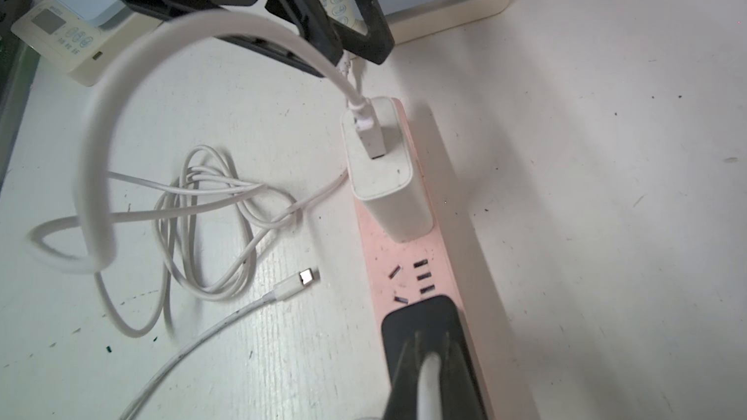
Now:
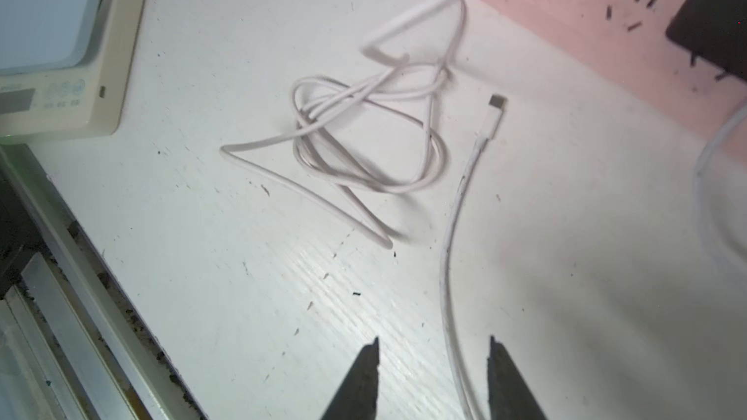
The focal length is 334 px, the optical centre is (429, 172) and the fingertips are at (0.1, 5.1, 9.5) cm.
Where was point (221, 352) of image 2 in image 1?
[2, 316]
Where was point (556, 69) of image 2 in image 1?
[359, 279]
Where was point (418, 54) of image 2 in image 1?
[294, 186]
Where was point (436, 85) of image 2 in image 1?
[280, 223]
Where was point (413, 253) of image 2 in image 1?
[167, 348]
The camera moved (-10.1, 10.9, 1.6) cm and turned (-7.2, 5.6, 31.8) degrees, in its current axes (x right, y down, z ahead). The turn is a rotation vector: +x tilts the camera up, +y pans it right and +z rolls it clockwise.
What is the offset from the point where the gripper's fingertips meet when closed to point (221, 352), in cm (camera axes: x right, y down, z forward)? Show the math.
Same point in image 1: (2, 316)
Lens distortion: small
Corrected for the turn = (2, 316) rotated by (7.2, -5.6, -31.8) degrees = (92, 497)
Disparity in y = 497 - 352 = 145 px
Pixels from centre = 497 - 172 = 325 px
Depth = (focal length * move down - pixels from centre * move ahead) / disparity = (334 * 10.9 - 325 * 1.6) / 145 = (3640.6 - 520) / 145 = 3120.6 / 145 = 21.5 cm
Right of the camera ~ -13.5 cm
Down from the camera ~ 10.9 cm
Offset = (right, down, depth) - fingertips = (-13.5, 10.9, 21.5) - (0.1, 5.1, 9.5) = (-13.6, 5.8, 12.0) cm
Between the fingers? no
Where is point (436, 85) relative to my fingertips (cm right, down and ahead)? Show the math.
Same point in image 1: (280, 223)
Lens distortion: small
Corrected for the turn = (280, 223) rotated by (7.2, -5.6, -31.8) degrees = (285, 265)
Disparity in y = 265 - 85 = 180 px
Pixels from centre = 265 - 172 = 93 px
Depth = (focal length * move down - pixels from centre * move ahead) / disparity = (334 * 10.9 - 93 * 1.6) / 180 = (3640.6 - 148.8) / 180 = 3491.8 / 180 = 19.4 cm
Right of the camera ~ 0.4 cm
Down from the camera ~ -4.7 cm
Offset = (right, down, depth) - fingertips = (0.4, -4.7, 19.4) - (0.1, 5.1, 9.5) = (0.3, -9.8, 9.9) cm
Between the fingers? no
